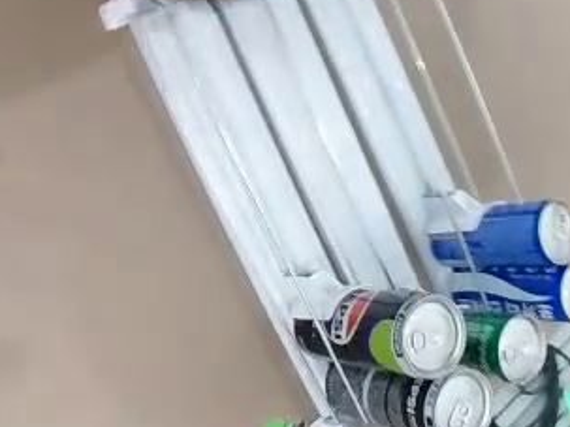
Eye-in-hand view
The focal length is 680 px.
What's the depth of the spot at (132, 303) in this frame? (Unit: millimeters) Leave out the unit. 476
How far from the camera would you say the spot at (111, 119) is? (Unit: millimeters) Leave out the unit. 477
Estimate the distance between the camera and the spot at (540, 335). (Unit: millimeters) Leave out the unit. 475
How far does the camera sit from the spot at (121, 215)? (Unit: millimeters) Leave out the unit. 476
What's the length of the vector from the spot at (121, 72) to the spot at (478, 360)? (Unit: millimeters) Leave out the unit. 332
